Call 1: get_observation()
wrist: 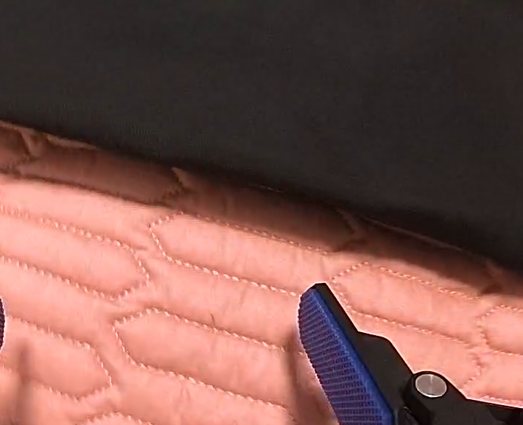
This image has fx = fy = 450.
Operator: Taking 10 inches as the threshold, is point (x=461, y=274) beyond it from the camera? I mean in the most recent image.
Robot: No
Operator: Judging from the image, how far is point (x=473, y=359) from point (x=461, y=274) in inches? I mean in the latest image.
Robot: 1.3 inches
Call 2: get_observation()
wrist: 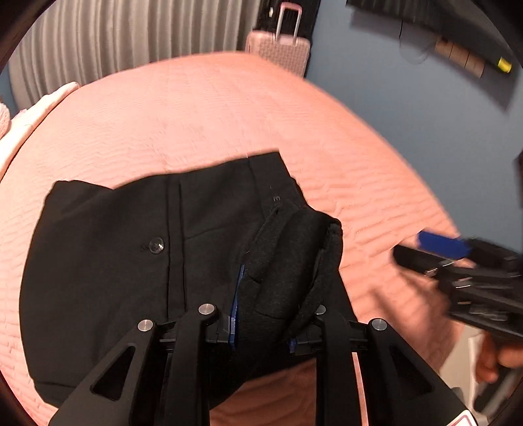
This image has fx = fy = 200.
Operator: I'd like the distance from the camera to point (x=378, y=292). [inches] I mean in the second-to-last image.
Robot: 6.1 inches
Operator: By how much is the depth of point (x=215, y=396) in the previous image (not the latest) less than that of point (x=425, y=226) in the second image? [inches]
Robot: 4.0 inches
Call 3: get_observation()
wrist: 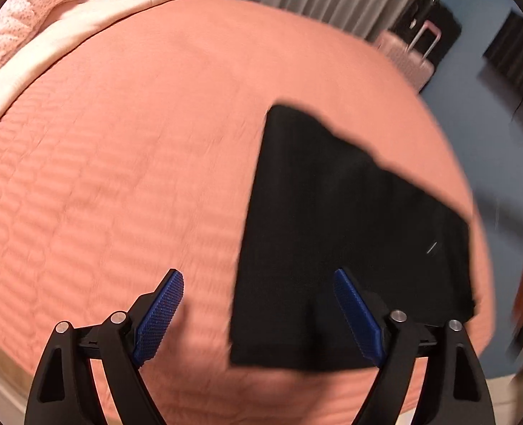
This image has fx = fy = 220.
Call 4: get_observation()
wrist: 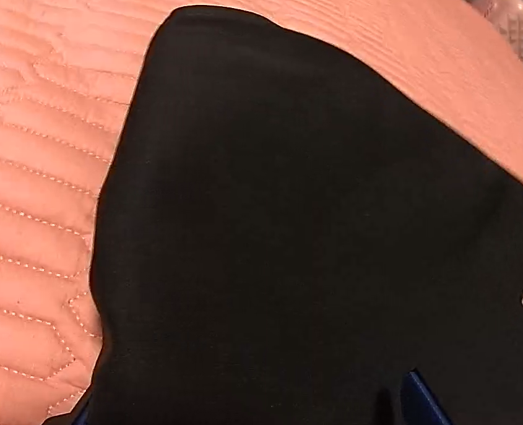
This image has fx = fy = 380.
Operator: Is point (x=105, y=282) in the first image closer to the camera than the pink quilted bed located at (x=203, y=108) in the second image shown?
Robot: Yes
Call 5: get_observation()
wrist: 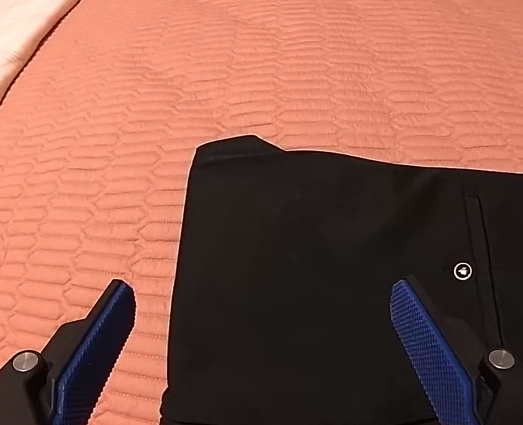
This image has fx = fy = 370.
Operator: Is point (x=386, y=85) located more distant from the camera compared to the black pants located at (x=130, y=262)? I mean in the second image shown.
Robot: Yes
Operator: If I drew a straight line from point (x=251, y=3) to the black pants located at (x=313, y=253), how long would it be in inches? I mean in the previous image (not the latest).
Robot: 8.8 inches
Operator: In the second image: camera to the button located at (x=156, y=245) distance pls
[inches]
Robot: 6.4 inches
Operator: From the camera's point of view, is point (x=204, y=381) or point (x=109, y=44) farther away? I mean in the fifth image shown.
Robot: Point (x=109, y=44)
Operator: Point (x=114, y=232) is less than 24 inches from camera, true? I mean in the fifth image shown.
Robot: Yes
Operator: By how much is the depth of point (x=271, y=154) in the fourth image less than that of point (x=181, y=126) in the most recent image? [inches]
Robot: 10.2 inches
